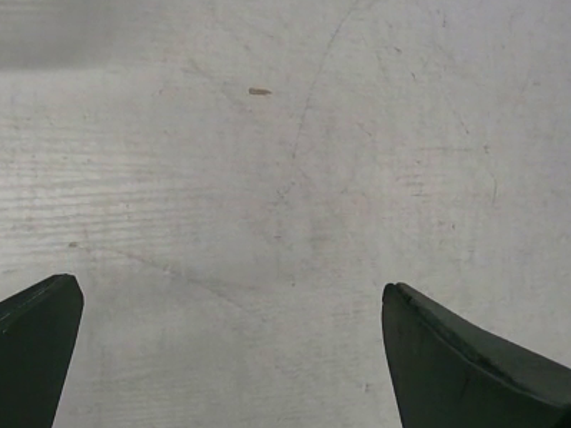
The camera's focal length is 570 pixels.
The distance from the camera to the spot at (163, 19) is 28.3 centimetres.
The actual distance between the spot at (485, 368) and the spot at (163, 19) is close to 24.8 centimetres.
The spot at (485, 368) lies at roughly 8.9 centimetres from the camera.
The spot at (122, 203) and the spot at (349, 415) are 16.5 centimetres apart.
